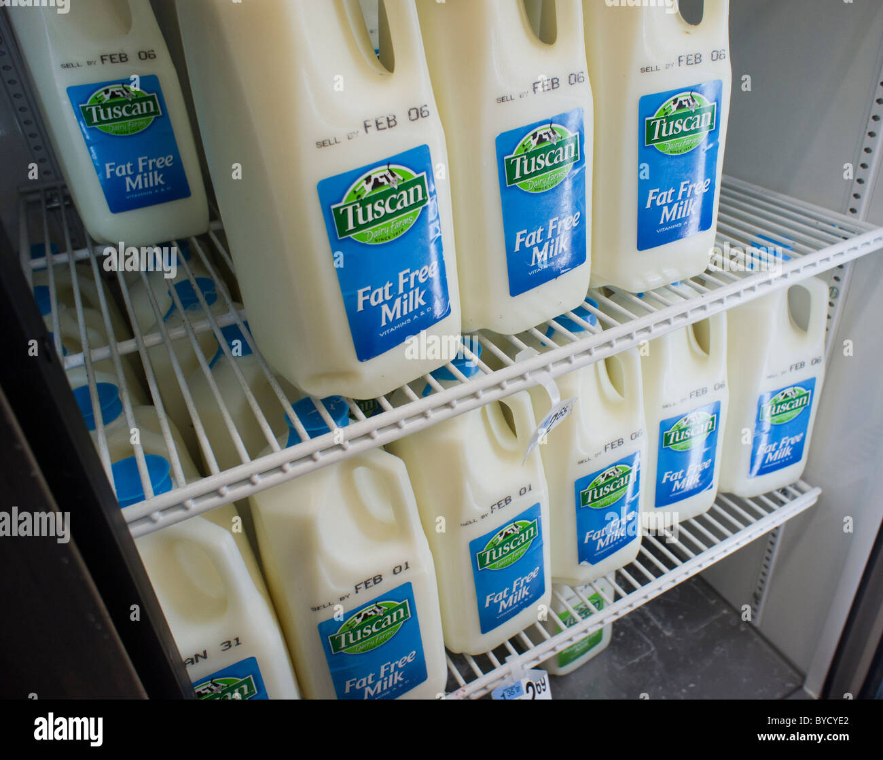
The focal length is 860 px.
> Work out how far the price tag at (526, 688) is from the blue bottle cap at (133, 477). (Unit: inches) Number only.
15.2
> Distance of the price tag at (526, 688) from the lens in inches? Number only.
28.8
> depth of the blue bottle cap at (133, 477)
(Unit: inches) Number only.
21.1
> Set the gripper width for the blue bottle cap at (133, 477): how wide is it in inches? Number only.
1.5
